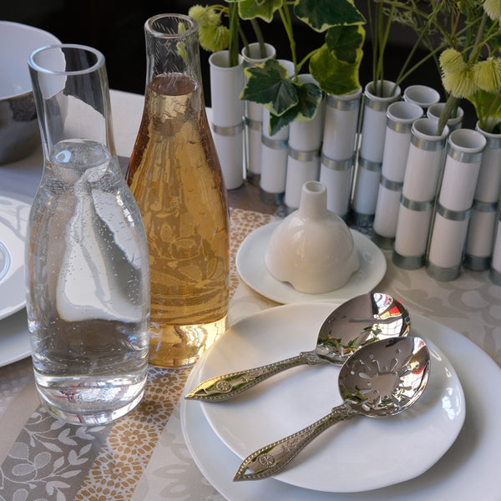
The distance from the silver serving spoon at (329, 344) to the clear glass carafe at (83, 249) is 8.4in.
From one end to the other, the clear glass carafe at (83, 249) is roughly 10.2in.
In the real world, the longest dimension of the glass bottle with amber liquid at (179, 197) is about 10.3in.
